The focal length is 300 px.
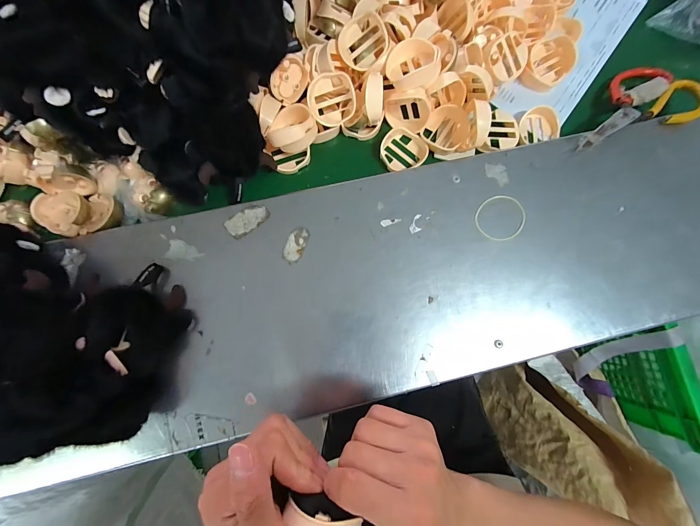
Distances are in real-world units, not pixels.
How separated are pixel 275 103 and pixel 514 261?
1.082 feet

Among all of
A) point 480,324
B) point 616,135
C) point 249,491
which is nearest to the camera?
point 249,491

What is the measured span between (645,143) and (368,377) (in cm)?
43.2

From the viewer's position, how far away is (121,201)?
33.9 cm

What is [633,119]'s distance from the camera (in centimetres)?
36.5

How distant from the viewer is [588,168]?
1.162 ft

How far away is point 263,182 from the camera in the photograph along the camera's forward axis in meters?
0.365

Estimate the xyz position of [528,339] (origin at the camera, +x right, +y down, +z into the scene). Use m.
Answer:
(0.190, 0.082, 0.317)

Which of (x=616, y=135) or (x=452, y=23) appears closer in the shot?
(x=616, y=135)

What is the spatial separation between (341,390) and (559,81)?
484mm

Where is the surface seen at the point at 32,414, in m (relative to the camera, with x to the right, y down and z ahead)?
(-0.238, 0.113, 0.224)

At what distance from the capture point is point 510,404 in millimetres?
604

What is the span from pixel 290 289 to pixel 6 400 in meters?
0.228

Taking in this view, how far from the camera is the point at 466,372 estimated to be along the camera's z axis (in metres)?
0.312

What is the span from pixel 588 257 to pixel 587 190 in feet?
0.263

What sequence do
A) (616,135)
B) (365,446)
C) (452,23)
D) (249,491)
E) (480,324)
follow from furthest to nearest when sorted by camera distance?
(452,23) > (616,135) > (480,324) > (365,446) > (249,491)

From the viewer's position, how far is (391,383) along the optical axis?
30.9 centimetres

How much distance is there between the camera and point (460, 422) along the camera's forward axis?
1.263 feet

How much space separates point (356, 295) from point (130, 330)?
0.720 ft

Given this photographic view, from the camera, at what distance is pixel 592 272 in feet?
1.136

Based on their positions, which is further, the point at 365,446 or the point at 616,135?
the point at 616,135

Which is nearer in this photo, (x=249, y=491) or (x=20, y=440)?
(x=249, y=491)

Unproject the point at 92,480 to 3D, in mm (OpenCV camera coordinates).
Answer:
(-409, 345, 474)
